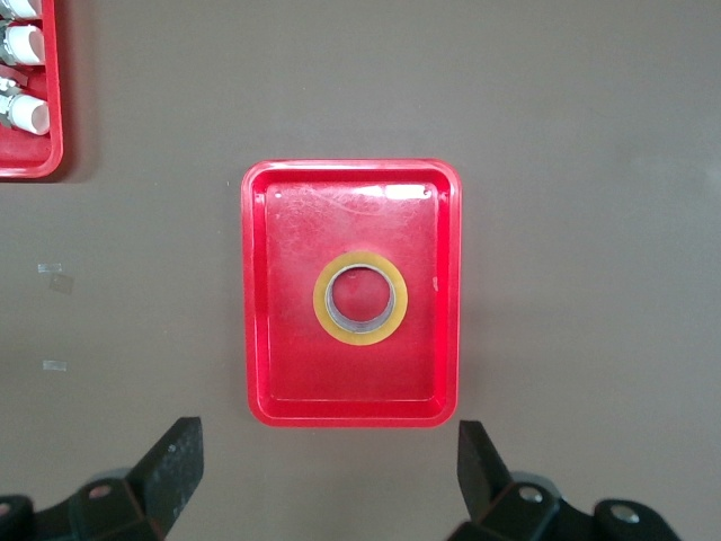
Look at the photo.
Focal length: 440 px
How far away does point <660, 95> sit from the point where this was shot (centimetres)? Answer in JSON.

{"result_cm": 53.6}

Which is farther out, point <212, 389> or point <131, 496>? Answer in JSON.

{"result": "point <212, 389>"}

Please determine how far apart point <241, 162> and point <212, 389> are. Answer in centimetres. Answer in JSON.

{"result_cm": 30.1}

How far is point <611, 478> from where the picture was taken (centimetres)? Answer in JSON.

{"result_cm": 58.5}

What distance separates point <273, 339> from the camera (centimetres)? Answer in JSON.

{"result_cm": 57.1}

